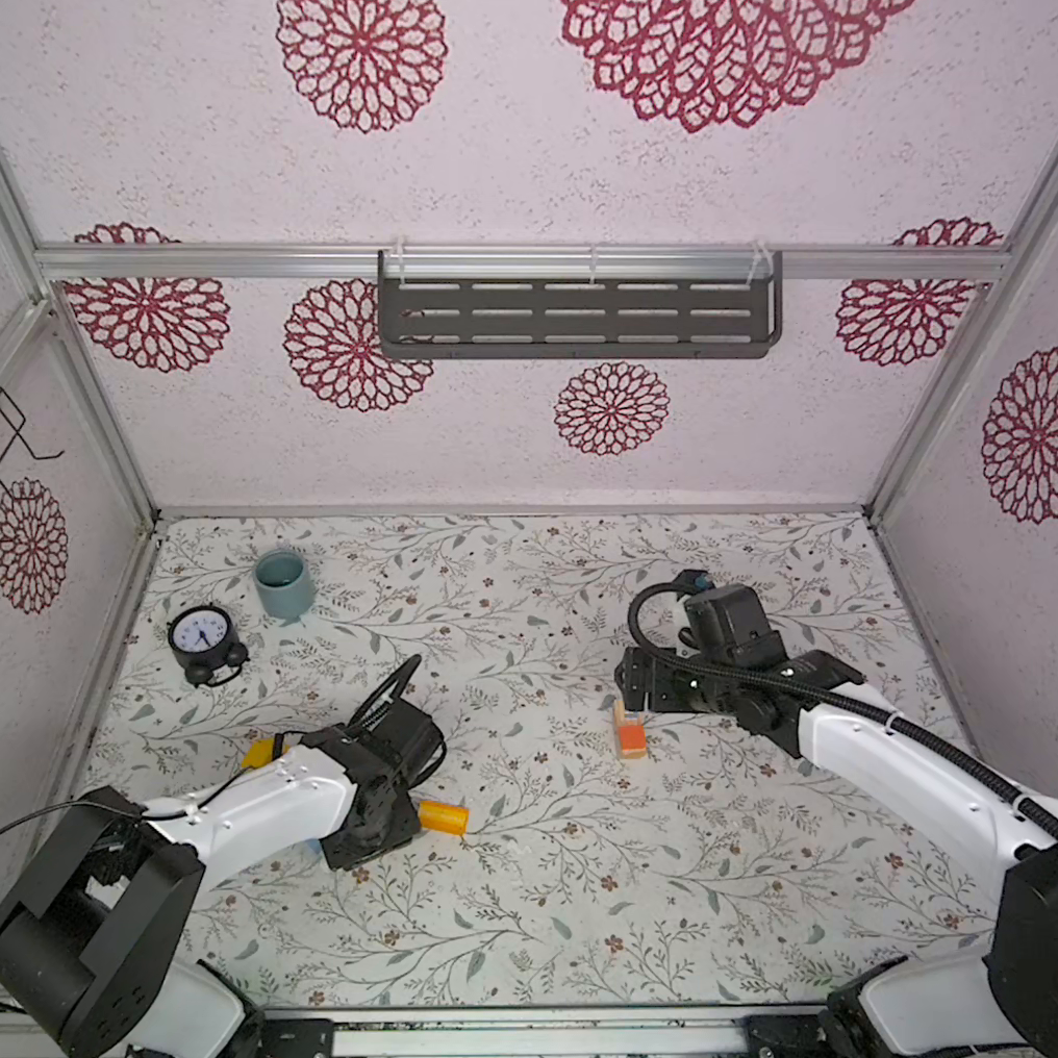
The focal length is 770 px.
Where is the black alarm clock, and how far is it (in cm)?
(203, 638), 104.9 cm
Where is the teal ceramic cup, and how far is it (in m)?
(285, 578), 1.105 m
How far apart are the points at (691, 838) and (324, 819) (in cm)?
48.6
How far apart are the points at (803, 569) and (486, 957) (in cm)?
73.1
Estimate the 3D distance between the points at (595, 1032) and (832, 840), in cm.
35.1
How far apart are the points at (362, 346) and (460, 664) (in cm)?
45.7
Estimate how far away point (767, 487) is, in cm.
126.9
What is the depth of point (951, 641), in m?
1.126
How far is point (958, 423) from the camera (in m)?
1.103
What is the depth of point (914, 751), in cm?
53.0
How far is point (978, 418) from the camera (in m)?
1.061
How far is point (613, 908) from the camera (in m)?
0.852
